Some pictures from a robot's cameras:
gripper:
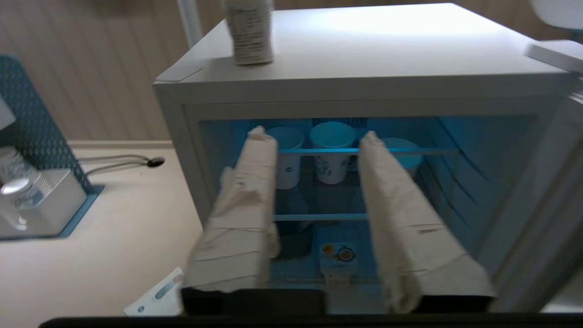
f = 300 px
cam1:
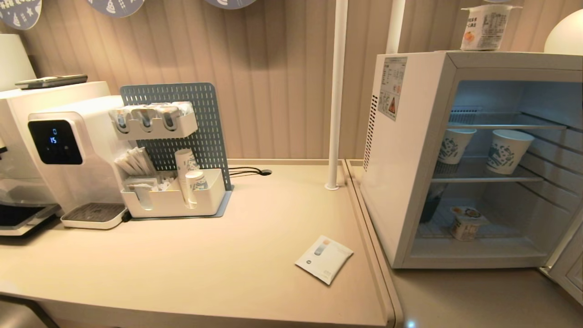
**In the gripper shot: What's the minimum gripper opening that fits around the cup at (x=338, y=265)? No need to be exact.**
Approximately 6 centimeters

